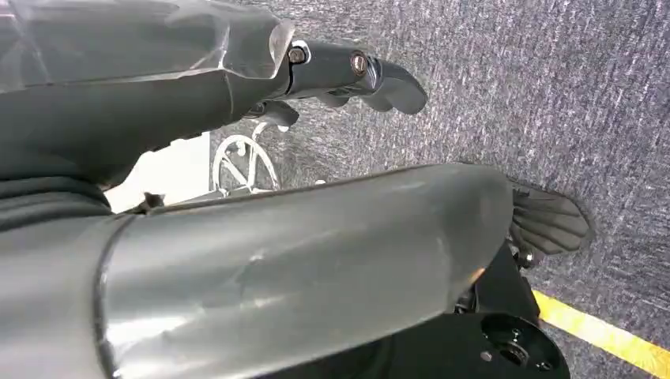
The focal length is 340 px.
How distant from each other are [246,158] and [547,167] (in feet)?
2.38

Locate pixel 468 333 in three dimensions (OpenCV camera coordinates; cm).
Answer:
(8.0, 8.9, 21.0)

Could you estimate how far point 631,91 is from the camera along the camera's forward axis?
1.453ft

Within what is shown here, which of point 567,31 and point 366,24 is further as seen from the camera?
point 366,24

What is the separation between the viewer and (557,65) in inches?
19.20

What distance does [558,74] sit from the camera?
48.9cm

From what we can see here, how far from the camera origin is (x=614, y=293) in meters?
0.50

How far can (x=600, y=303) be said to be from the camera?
20.22 inches

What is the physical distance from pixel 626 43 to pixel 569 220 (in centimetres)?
24.9

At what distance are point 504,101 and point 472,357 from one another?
0.46 m

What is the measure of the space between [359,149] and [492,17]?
0.35 metres

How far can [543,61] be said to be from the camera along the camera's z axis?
49.8 centimetres

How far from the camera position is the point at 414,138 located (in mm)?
658

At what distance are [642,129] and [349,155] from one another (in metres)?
0.50

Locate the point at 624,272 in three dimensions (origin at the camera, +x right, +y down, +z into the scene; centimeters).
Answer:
(41.3, 11.8, 48.6)

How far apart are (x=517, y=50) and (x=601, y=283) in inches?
14.94

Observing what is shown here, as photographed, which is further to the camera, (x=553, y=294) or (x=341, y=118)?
(x=341, y=118)

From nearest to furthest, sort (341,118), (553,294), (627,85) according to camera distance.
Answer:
(627,85) < (553,294) < (341,118)

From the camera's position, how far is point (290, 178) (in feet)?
2.97

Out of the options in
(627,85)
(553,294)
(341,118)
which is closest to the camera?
(627,85)

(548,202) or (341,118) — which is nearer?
(548,202)

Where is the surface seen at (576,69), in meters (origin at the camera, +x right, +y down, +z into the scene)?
(0.335, -0.173, 0.475)

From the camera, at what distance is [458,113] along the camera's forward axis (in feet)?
1.95
